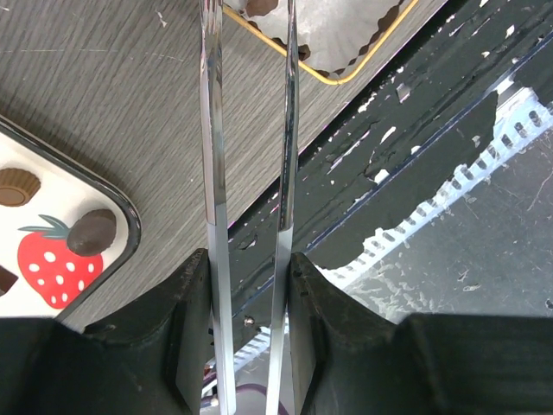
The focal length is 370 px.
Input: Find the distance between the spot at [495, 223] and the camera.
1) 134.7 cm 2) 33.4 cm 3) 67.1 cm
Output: 2)
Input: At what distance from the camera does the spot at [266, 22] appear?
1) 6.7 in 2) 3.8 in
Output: 1)
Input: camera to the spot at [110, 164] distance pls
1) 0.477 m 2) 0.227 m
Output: 2)
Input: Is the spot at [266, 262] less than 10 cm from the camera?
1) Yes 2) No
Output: 2)
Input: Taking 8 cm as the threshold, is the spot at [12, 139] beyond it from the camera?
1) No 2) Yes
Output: 2)
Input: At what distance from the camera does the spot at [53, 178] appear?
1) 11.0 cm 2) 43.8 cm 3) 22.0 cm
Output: 3)
